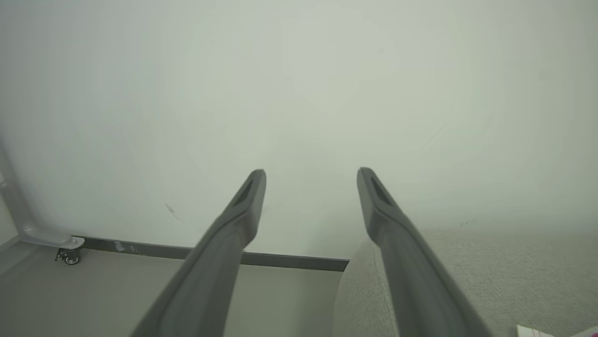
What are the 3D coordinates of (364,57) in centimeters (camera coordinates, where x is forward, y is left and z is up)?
(45.4, -12.8, 21.2)

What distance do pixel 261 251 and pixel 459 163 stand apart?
1.877 feet

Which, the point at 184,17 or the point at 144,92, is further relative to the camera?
the point at 144,92

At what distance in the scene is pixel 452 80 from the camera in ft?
1.501

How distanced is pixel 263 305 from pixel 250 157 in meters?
0.378

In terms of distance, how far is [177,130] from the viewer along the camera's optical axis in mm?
544

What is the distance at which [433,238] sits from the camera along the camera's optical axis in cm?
33.5

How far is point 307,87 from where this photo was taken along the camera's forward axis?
485 mm

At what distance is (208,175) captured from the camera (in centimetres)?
58.8

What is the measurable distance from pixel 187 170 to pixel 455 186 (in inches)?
26.37

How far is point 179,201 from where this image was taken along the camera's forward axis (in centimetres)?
62.7

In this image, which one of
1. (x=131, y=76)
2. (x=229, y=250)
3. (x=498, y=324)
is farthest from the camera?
(x=131, y=76)

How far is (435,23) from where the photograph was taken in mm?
418

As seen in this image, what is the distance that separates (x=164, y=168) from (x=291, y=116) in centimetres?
35.5

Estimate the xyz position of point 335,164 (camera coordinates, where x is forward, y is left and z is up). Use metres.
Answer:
(0.556, -0.087, 0.003)

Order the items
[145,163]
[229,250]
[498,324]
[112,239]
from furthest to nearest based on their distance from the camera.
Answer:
[112,239] → [145,163] → [498,324] → [229,250]

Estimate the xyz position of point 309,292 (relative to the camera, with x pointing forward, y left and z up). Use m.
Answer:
(0.624, -0.027, -0.344)

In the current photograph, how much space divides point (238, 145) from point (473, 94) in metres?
0.520

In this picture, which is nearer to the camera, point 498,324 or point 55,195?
point 498,324

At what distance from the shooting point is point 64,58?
1.593 ft

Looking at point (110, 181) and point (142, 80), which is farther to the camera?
point (110, 181)

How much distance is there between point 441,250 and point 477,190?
361mm

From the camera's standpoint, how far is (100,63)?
19.23 inches
